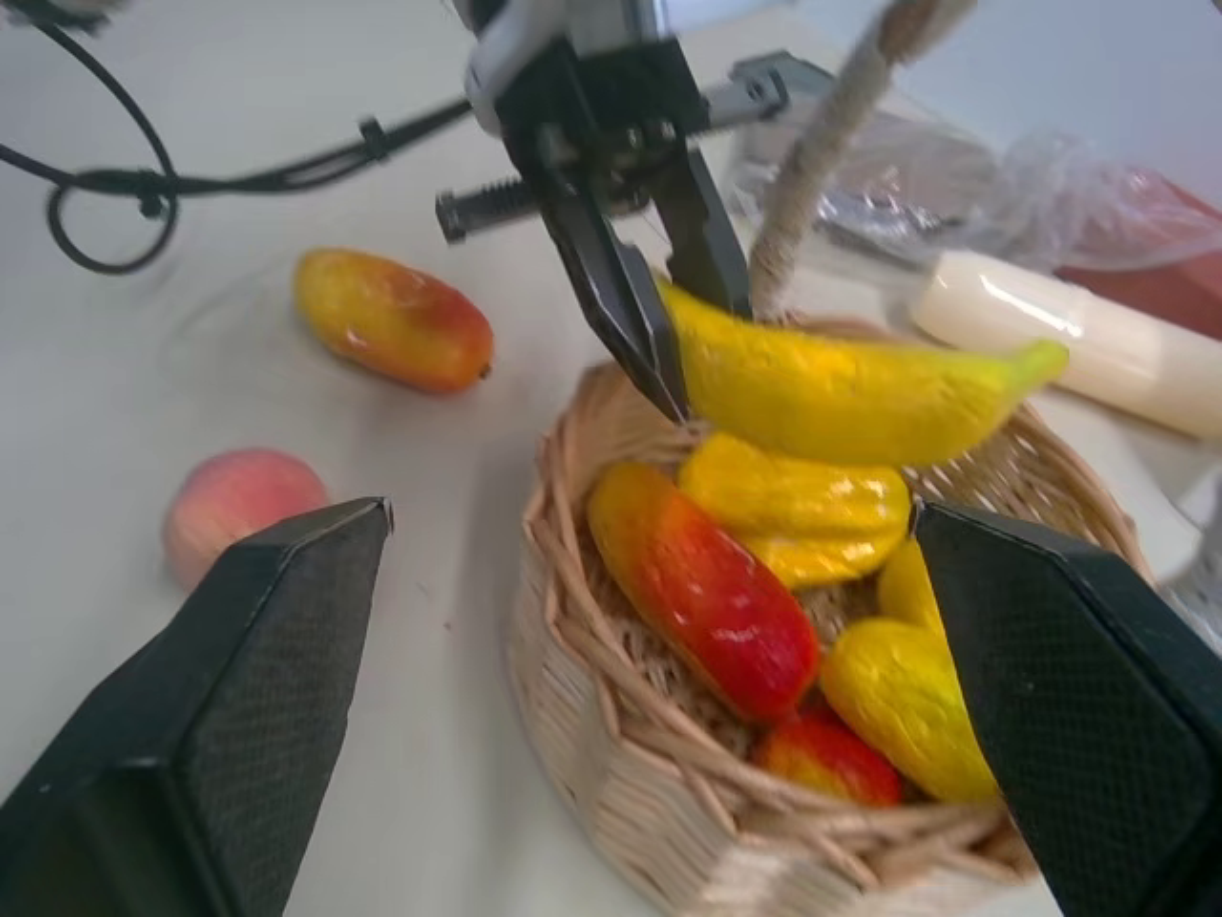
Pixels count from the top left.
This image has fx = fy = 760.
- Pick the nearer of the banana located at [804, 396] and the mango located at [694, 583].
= banana
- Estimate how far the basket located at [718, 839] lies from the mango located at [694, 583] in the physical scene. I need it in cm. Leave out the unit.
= 9.4
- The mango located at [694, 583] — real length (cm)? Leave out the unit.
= 10.2
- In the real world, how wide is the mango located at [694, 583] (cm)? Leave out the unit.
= 4.1
